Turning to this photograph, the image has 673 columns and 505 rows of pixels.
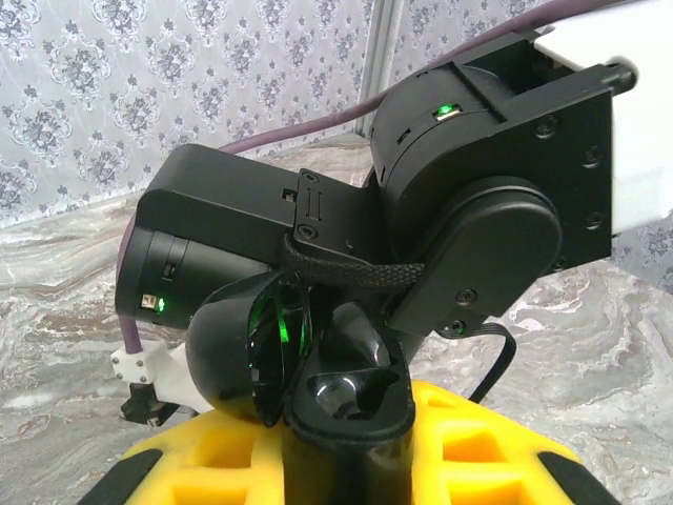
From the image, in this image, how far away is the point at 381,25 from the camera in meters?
0.803

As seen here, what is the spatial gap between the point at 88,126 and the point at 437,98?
54.8 cm

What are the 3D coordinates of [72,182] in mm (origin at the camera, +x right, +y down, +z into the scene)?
(-364, -95, 552)

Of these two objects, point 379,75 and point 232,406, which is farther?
point 379,75

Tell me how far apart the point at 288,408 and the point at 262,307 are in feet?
0.056

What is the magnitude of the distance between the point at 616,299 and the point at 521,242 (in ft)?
1.782

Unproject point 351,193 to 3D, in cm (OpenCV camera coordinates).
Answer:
(0.4, -2.5, 17.1)

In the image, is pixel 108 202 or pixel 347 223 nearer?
pixel 347 223

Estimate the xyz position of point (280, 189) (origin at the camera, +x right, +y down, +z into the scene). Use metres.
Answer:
(-0.023, -0.023, 0.153)

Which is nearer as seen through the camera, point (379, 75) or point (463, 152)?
point (463, 152)

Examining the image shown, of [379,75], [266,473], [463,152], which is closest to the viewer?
[266,473]

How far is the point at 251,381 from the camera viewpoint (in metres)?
0.066

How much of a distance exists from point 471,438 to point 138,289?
0.380 ft

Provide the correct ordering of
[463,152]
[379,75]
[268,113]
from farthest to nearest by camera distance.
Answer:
[379,75] > [268,113] > [463,152]

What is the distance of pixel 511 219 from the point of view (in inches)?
4.26

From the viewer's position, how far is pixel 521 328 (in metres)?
0.480

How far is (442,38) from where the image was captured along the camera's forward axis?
0.749 m

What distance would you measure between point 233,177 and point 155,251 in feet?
0.122

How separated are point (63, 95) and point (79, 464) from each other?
423 mm

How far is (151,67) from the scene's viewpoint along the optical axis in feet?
1.817

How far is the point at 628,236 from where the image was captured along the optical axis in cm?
65.4

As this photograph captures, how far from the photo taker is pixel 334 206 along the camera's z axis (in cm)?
15.8

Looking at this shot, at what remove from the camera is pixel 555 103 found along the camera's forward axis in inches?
4.18
